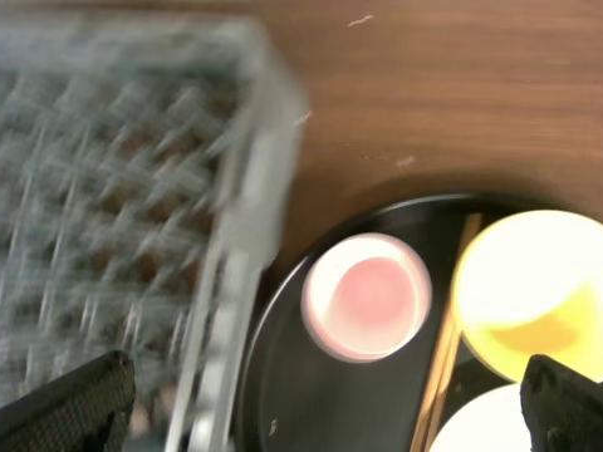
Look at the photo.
**Measure the gap from the fingertips to the yellow round bowl located at (553,289). Give it in millimetres. Format: JSON**
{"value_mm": 279}

